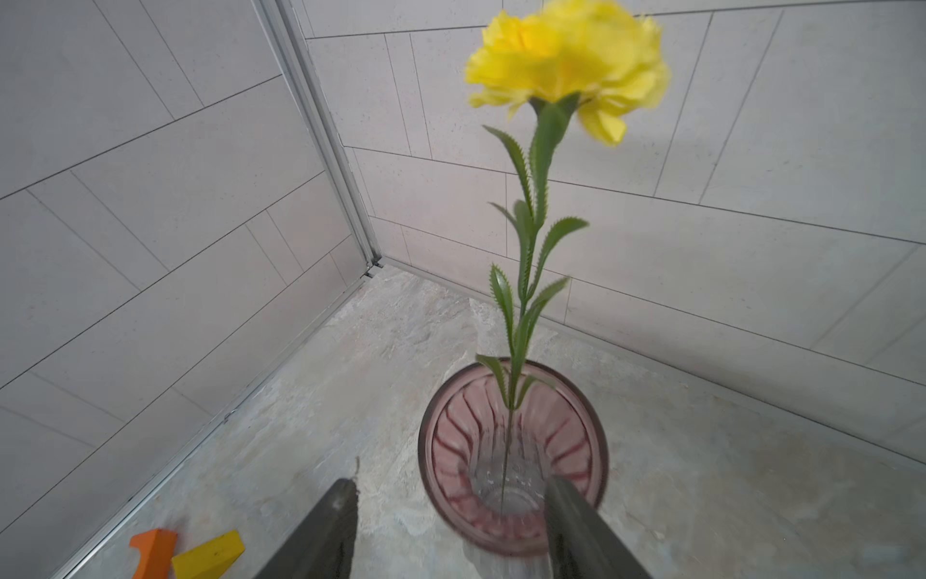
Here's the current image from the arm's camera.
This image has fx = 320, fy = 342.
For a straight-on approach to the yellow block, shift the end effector 25.7 centimetres left and 30.9 centimetres down.
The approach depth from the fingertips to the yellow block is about 14.0 centimetres.
